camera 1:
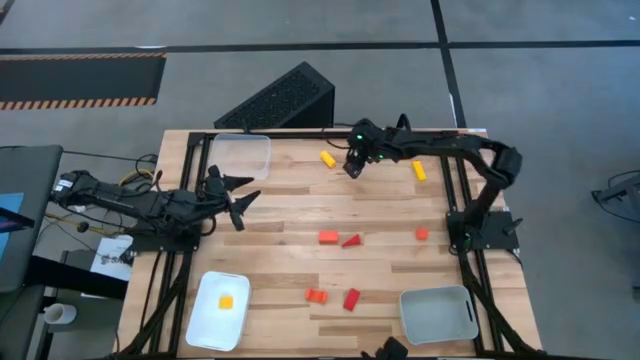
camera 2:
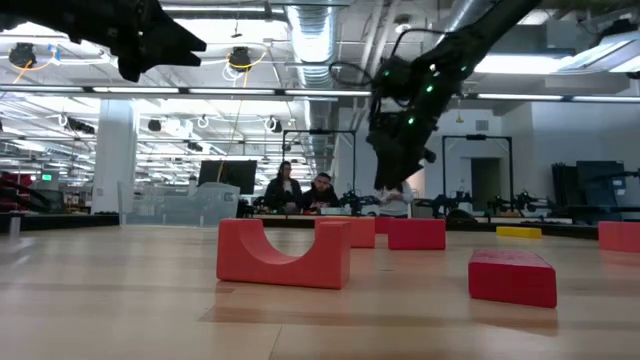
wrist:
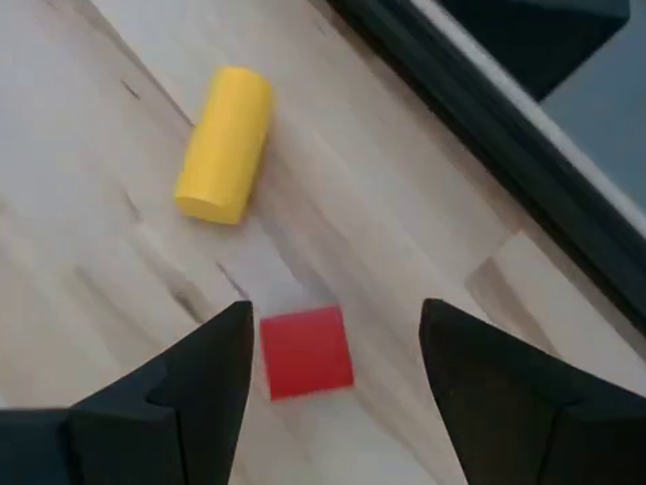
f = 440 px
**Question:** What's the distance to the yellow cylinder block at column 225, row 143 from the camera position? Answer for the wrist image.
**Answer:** Roughly 0.163m.

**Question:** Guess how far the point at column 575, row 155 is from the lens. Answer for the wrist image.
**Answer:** The depth is 0.194m.

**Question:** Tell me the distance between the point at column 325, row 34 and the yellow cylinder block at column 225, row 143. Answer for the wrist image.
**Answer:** Looks like 0.087m.

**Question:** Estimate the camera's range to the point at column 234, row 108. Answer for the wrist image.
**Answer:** About 0.166m from the camera.

